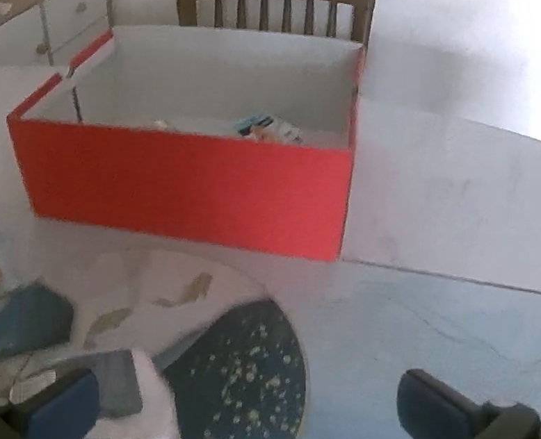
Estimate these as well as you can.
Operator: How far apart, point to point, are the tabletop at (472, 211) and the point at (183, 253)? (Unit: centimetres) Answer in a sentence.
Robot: The actual distance between the tabletop at (472, 211) and the point at (183, 253) is close to 27.7 cm.
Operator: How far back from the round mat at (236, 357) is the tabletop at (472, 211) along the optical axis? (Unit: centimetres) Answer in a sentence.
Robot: The tabletop at (472, 211) sits deeper in the scene than the round mat at (236, 357), by 13.1 cm.
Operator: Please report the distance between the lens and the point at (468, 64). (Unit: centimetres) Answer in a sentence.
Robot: Along the camera's viewing axis, the point at (468, 64) is 119.6 cm out.
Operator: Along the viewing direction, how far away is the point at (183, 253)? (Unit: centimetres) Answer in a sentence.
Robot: The point at (183, 253) sits 42.0 cm from the camera.
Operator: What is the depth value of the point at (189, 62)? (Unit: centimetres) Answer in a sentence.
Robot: The depth at the point at (189, 62) is 54.6 cm.
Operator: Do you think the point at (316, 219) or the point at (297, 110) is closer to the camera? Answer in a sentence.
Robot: Measured from the camera, the closer of the point at (316, 219) and the point at (297, 110) is the point at (316, 219).
